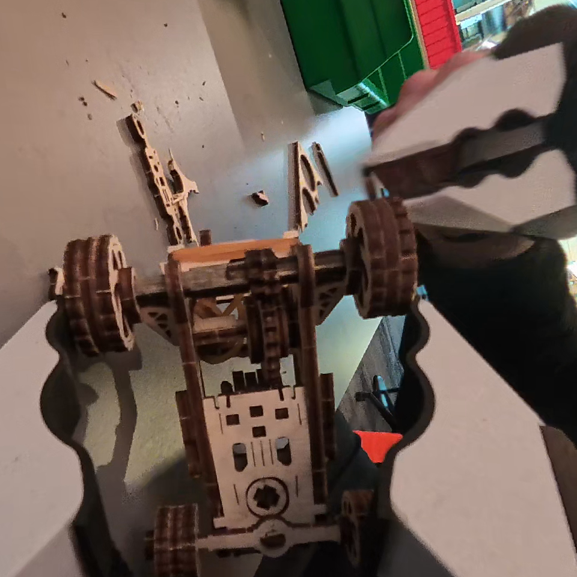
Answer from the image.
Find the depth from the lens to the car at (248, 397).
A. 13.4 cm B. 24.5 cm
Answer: A. 13.4 cm
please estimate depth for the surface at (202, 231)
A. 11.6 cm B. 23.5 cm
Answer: B. 23.5 cm
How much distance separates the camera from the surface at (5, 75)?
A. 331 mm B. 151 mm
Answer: B. 151 mm
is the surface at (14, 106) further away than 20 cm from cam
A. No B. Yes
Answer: A. No
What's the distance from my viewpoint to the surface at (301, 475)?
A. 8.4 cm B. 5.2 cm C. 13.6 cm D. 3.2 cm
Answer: C. 13.6 cm
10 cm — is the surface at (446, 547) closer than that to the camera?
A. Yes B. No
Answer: A. Yes
